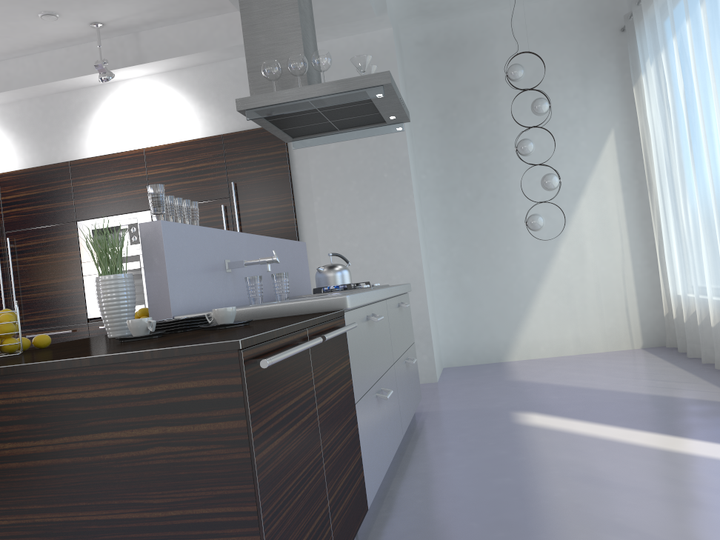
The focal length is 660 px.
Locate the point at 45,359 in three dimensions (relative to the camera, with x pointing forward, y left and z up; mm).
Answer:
(1611, 772, -220)

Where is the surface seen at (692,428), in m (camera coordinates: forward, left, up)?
(3.37, -1.70, -0.81)

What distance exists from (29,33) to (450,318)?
4.70 metres

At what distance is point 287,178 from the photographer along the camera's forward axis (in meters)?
6.02

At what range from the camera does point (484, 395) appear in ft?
16.2

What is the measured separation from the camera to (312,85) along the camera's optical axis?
147 inches

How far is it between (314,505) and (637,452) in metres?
1.91

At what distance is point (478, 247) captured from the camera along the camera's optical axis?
661 centimetres

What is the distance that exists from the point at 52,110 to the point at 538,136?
4836 millimetres

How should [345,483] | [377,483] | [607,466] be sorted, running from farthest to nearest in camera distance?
[607,466], [377,483], [345,483]

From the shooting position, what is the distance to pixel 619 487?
8.74 feet

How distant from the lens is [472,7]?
641cm

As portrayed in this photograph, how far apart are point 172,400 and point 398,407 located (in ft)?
7.28

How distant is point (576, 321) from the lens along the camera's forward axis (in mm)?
6438

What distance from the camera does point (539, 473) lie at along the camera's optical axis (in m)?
2.96

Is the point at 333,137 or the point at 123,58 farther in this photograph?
the point at 123,58

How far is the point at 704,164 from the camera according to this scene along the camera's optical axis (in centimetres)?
466

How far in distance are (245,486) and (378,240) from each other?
4567mm

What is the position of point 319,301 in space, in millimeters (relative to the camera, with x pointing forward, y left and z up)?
(2527, 155, -123)

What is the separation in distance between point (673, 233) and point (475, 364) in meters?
2.25

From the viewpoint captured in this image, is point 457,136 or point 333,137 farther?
point 457,136

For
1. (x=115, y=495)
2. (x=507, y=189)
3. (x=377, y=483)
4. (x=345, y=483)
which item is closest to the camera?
(x=115, y=495)
